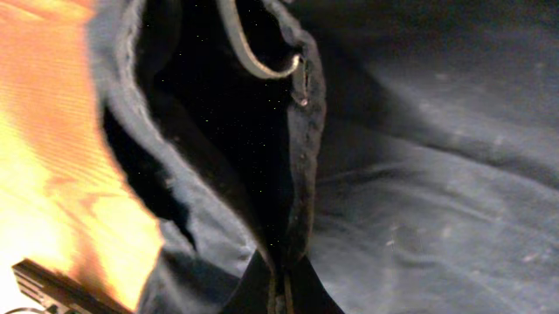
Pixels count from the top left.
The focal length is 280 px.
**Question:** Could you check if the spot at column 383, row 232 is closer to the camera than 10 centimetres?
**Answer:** nope

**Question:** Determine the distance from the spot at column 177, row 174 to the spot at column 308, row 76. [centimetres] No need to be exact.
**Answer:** 16 centimetres

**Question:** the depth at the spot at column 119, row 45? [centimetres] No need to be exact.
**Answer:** 25 centimetres

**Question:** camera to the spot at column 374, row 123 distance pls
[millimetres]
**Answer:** 186 millimetres

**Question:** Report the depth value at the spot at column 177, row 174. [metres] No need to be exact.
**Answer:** 0.27 metres

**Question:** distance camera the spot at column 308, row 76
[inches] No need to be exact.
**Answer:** 7 inches

